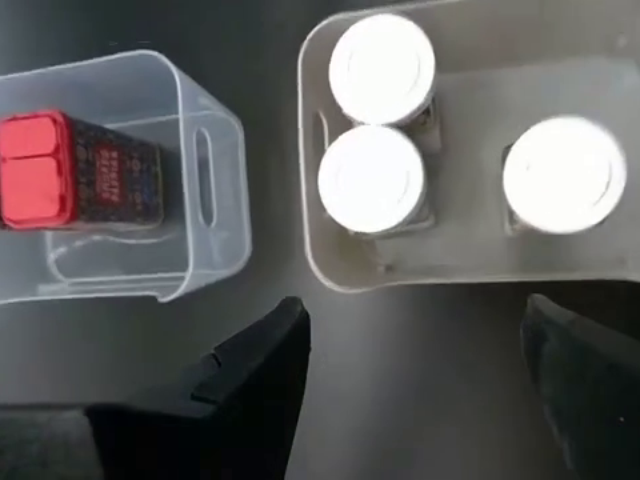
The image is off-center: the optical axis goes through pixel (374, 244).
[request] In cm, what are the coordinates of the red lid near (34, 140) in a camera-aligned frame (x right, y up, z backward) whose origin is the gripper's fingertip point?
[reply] (-20.5, 7.8, -13.4)
